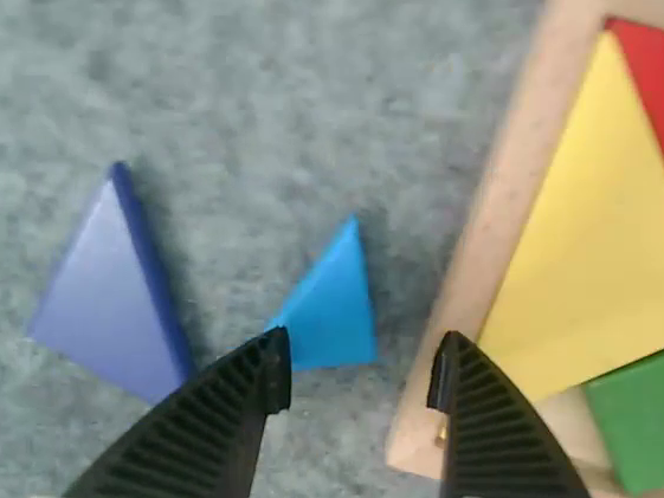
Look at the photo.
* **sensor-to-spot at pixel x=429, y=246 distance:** 13.5 centimeters
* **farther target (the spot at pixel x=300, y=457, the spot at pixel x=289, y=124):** the spot at pixel x=300, y=457
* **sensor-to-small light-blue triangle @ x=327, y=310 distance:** 13.0 centimeters
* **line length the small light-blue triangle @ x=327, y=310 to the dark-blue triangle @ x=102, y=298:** 5.6 centimeters
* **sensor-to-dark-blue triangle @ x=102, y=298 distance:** 13.2 centimeters
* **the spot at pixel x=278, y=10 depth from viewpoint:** 11.8 centimeters
